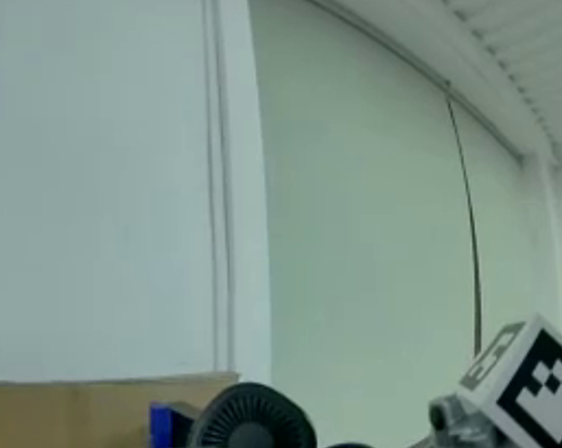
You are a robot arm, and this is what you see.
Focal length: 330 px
pixel <420, 195> distance from viewpoint: 1.67 metres.
depth to pixel <265, 57>: 1.21 metres.
camera range to pixel <379, 342>: 1.25 metres.
